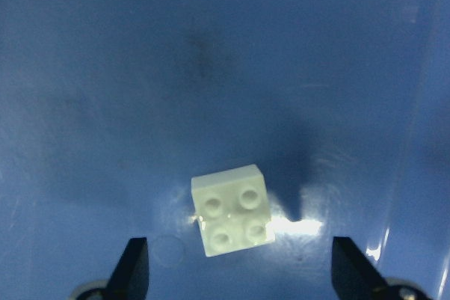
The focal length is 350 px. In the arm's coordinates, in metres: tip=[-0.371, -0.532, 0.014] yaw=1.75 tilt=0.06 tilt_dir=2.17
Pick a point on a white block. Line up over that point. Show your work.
White block: at (234, 210)
Spot straight below the gripper: (241, 246)
Error right in the picture ≈ -0.003 m
Error up in the picture ≈ 0.018 m
Picture right, in the arm's axes = (cos(yaw), sin(yaw)) = (cos(1.75), sin(1.75)) = (-0.178, 0.984)
Picture up, in the arm's axes = (-sin(yaw), cos(yaw)) = (-0.984, -0.178)
Move = error right × picture right + error up × picture up = -0.003 × (-0.178, 0.984) + 0.018 × (-0.984, -0.178) = (-0.017, -0.006) m
New position = tip + move = (-0.371, -0.532) + (-0.017, -0.006) = (-0.388, -0.538) m
Distance to move = √((-0.017)² + (-0.006)²) = 0.018 m
Lined up before the move (within 0.02 m)? 0.018 < 0.02, so yes
